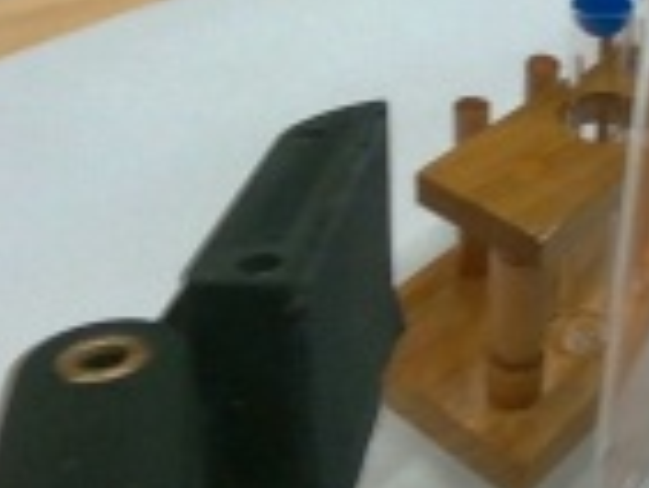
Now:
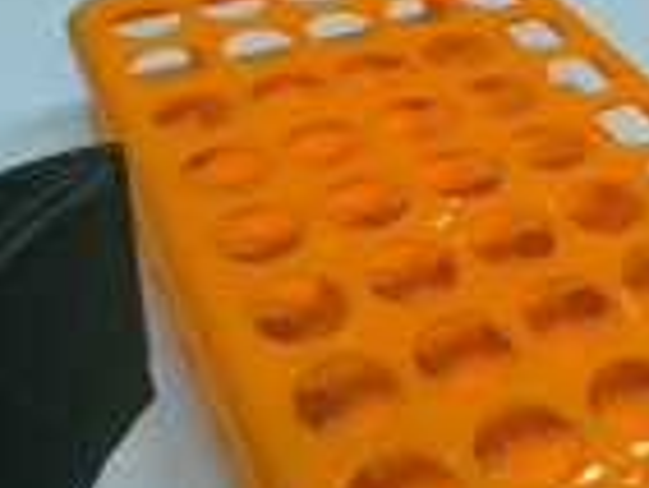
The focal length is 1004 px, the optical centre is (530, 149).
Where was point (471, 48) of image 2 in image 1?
out of view
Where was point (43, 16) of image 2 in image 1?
out of view
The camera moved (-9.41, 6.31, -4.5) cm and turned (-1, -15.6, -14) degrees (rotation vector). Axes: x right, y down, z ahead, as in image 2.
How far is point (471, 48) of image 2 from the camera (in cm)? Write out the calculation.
Same point in image 1: out of view, so can't triangulate
Depth ~ 26.5 cm
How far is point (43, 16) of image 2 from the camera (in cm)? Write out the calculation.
Same point in image 1: out of view, so can't triangulate
Depth ~ 34.3 cm
